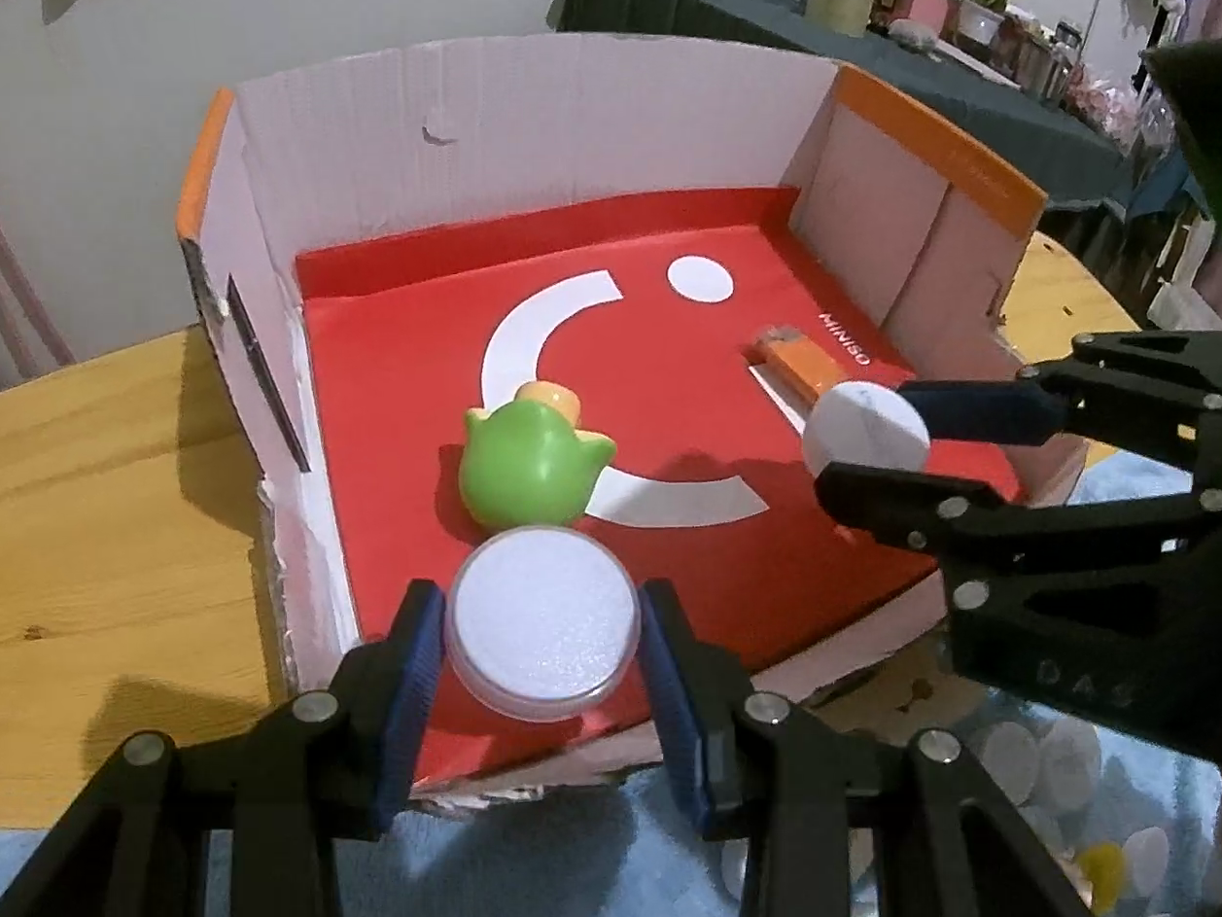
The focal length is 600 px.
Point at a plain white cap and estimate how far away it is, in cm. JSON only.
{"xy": [544, 626], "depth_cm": 11.0}
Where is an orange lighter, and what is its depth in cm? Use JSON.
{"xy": [797, 369], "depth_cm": 22.1}
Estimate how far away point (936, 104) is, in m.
0.497
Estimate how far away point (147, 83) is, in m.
0.699
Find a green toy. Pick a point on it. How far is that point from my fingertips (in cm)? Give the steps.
Where the fingertips would meet: pixel (538, 599), depth: about 13.1 cm
Green toy: pixel (530, 456), depth: about 16.7 cm
Ahead = object depth - fingertip depth = 16.7 - 13.1 = 3.6 cm
Right of the fingertips: about -0.2 cm
Down from the fingertips: about -3.1 cm
Total distance = sqrt(ahead^2 + right^2 + down^2) = sqrt(3.6^2 + (-0.2)^2 + (-3.1)^2) = 4.8 cm
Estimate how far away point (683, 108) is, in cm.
23.0
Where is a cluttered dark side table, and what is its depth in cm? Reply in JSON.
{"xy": [779, 22], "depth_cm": 56.4}
